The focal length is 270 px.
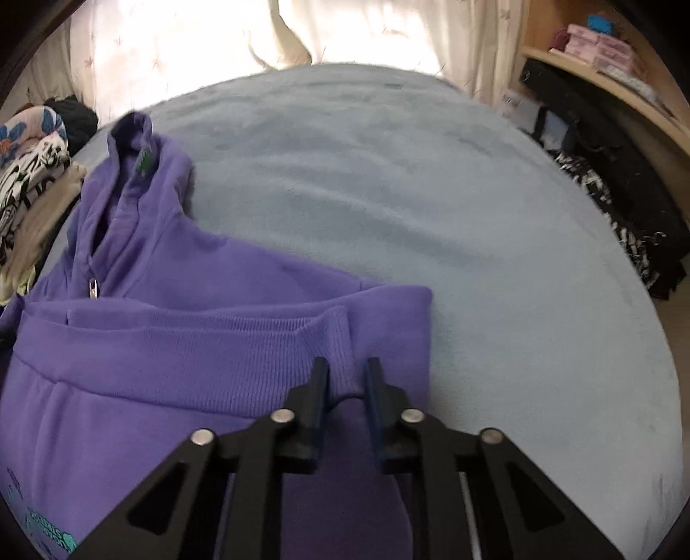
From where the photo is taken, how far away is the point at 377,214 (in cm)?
20.4

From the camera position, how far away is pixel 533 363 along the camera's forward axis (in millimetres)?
133

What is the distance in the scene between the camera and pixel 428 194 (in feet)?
0.729

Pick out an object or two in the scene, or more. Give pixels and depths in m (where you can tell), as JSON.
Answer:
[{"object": "wooden shelf", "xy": [604, 82]}, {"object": "blue bed", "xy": [431, 206], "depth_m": 0.213}, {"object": "ribbed hem band", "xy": [173, 366]}, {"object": "curtained window", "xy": [181, 47]}]

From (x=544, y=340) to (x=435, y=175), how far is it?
0.189 meters

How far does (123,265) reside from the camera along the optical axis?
0.162 meters

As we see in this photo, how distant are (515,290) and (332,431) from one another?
15.6cm

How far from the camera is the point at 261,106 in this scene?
1.221 feet

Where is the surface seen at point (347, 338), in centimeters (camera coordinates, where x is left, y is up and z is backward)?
(-0.1, -2.1, -12.9)

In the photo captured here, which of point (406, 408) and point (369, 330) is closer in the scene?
point (406, 408)

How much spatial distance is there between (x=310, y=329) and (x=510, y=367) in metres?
0.121

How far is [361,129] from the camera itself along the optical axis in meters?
0.303

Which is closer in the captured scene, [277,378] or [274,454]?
[274,454]

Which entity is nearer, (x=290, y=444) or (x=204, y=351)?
(x=290, y=444)

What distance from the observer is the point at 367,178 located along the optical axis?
233 mm

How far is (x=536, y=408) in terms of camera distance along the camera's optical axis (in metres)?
0.117

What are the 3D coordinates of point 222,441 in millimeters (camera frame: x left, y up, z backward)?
(39, -46, -67)

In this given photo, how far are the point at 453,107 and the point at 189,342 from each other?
1.821 feet
